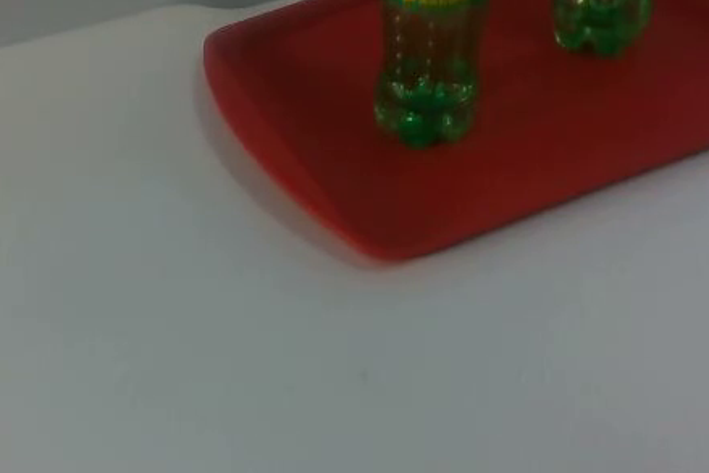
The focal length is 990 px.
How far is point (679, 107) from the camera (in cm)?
61.9
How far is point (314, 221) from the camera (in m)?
0.58
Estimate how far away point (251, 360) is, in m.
0.52
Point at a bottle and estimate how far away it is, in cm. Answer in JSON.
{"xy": [435, 8], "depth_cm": 53.8}
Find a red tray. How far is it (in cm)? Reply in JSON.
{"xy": [567, 126], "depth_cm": 61.6}
